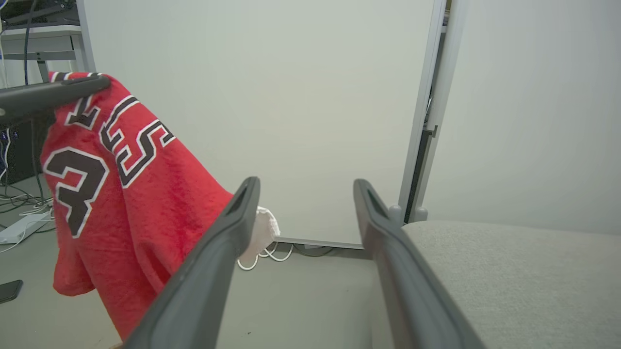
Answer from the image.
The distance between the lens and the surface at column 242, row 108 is 70.0 centimetres.
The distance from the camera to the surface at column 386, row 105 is 65.7 centimetres.
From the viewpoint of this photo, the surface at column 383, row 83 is 63.7 centimetres away.
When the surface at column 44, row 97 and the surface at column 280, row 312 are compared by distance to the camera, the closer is the surface at column 44, row 97.
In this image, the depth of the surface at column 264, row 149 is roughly 73.9 centimetres.
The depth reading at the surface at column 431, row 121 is 66.5 centimetres.
